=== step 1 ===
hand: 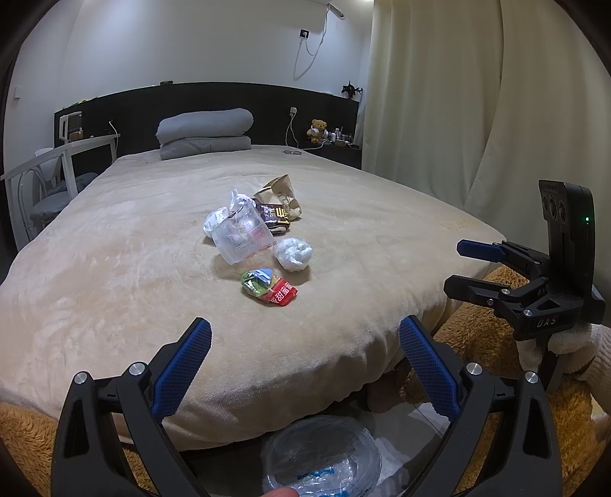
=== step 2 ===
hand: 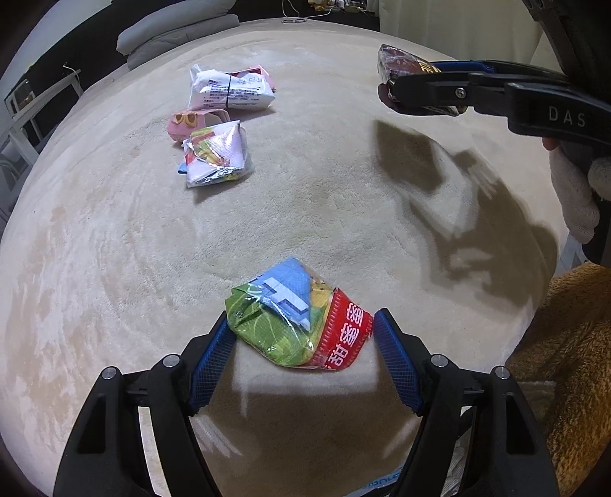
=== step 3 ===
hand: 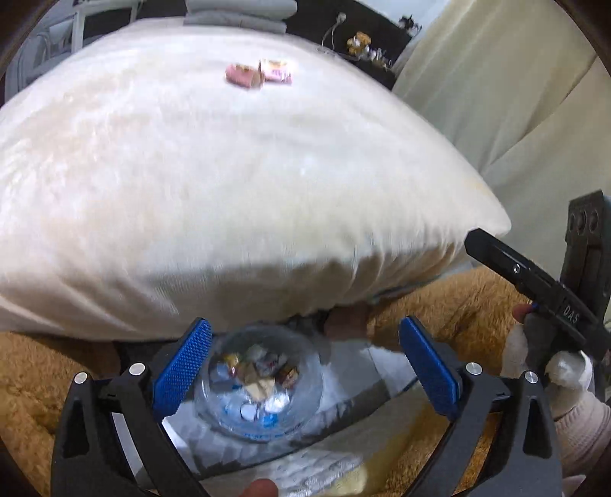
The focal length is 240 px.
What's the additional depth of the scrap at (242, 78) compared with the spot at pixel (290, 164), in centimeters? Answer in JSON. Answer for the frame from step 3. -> {"value_cm": 4}
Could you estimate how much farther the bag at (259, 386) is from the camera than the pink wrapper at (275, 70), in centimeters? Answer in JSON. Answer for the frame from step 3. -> {"value_cm": 16}
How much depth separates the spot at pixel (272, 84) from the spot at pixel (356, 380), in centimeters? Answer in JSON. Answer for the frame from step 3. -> {"value_cm": 31}
